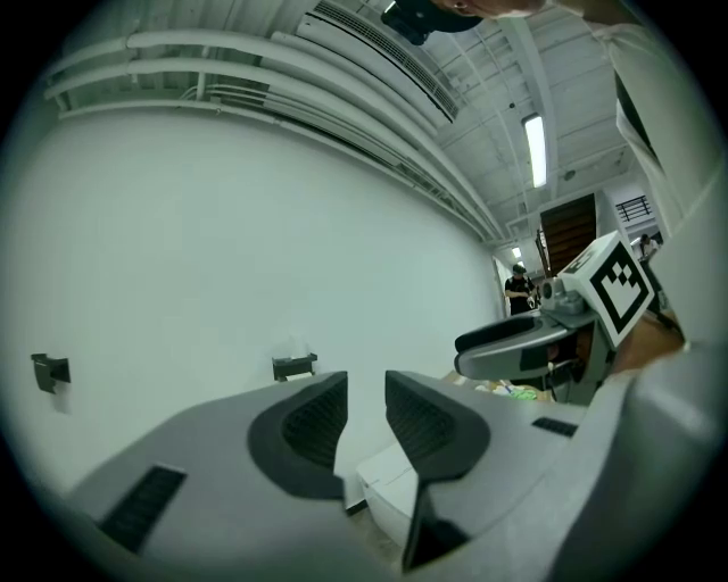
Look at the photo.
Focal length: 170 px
The distance from the camera to the point at (x=363, y=282) is 96.8 centimetres.
Of the point at (x=364, y=198) and the point at (x=501, y=329), the camera is closer to the point at (x=501, y=329).
Seen from the camera, the point at (x=410, y=268) lies at a depth of 127.6 centimetres.
The point at (x=307, y=370) lies at a distance from the point at (x=305, y=144) of about 135.0 centimetres.
